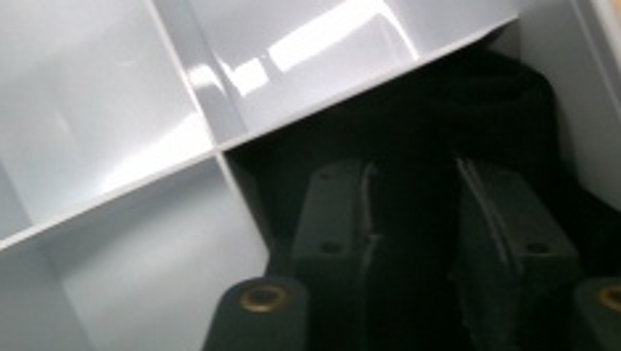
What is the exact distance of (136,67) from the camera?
158 millimetres

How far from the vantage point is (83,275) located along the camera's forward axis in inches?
6.31

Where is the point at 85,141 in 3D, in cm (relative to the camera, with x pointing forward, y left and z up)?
(15.9, 6.0, 0.9)

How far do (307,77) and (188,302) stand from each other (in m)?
0.070

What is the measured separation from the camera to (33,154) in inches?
6.26

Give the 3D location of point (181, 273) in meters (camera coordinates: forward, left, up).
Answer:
(0.161, 0.035, -0.027)

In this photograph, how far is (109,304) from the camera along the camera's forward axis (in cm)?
16.1

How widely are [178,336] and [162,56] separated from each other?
0.077m

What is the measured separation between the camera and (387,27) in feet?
0.516

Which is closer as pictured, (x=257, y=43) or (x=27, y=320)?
(x=27, y=320)

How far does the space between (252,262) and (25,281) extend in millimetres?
55

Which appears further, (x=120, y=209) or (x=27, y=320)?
(x=120, y=209)

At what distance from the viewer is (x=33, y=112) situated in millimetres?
159

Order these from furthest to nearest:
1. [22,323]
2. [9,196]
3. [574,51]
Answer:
[9,196] > [22,323] > [574,51]

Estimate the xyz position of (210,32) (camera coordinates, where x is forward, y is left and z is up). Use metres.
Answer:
(0.158, 0.027, 0.039)

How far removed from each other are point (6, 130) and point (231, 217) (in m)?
0.064

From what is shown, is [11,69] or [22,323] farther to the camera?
[11,69]

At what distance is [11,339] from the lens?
0.114 meters

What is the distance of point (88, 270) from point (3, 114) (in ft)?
0.154

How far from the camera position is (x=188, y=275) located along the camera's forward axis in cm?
16.1

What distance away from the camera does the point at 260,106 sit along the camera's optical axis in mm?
159

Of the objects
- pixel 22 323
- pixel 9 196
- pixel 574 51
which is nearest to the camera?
pixel 574 51
